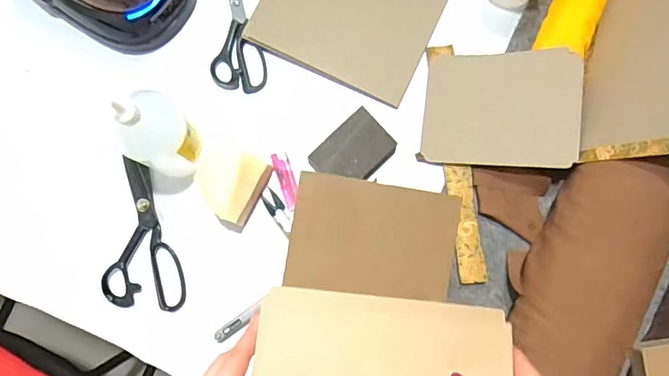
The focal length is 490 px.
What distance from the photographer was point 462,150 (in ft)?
2.045

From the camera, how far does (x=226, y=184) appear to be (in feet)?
2.030

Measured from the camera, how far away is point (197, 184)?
2.034 feet

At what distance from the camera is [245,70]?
2.095ft

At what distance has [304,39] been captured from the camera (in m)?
0.648

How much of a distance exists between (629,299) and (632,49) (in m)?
0.327

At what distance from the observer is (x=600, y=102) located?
2.183 ft

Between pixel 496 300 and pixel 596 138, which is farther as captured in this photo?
pixel 596 138

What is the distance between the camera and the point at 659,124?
0.613m

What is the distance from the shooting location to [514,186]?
0.614 metres

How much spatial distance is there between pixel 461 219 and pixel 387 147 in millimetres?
132

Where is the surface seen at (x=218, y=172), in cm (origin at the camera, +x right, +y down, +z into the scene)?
(-14.7, -1.9, 62.0)

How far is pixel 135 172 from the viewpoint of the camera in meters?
0.608

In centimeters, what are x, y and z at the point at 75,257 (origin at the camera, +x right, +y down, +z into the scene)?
(-33.5, 9.0, 63.7)

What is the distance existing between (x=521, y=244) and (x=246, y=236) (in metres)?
0.351

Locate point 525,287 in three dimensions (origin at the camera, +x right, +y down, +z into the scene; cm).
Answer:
(22.7, 11.8, 57.2)

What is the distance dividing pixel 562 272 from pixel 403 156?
234mm

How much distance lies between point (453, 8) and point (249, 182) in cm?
35.2

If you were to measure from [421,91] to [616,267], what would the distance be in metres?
0.311
